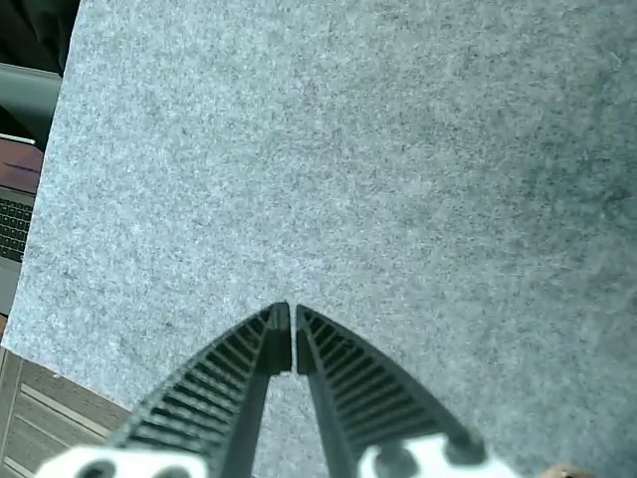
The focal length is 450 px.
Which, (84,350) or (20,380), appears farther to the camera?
(20,380)

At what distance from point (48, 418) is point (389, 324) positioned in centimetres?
137.1

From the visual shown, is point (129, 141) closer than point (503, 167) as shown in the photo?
No

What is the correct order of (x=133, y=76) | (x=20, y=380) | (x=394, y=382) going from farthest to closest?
(x=20, y=380)
(x=133, y=76)
(x=394, y=382)

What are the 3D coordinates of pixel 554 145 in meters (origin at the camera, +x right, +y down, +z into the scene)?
(0.136, -0.053, 0.257)

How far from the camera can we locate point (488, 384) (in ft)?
0.879

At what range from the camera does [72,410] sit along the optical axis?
125.6 centimetres

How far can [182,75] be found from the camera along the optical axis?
0.341 m

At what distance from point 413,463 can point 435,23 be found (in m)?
0.273

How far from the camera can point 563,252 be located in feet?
0.837

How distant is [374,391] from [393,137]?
0.219 metres

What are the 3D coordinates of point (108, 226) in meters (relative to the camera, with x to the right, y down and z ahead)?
(-0.167, -0.011, 0.364)

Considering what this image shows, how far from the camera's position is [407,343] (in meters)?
0.284

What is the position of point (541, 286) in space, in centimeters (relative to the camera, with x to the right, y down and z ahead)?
(12.9, 2.7, 25.9)

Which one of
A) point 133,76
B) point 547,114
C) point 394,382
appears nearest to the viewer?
point 394,382

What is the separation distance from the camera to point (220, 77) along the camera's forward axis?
0.330 metres

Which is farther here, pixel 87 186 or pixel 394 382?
pixel 87 186

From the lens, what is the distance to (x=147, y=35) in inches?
13.85

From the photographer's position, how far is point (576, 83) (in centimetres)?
25.3

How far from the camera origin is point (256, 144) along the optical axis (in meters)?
0.320

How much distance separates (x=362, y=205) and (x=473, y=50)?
0.114 m

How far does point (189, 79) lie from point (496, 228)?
0.243m

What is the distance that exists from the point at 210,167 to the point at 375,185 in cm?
12.5
